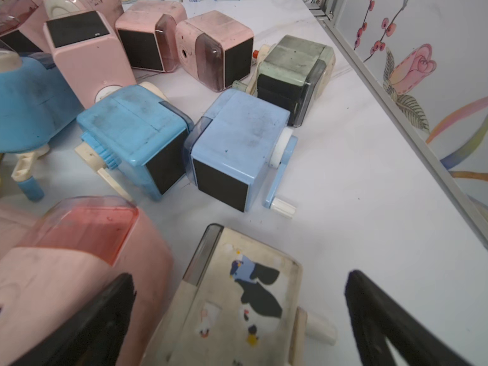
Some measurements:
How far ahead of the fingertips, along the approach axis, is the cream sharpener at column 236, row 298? 6 millimeters
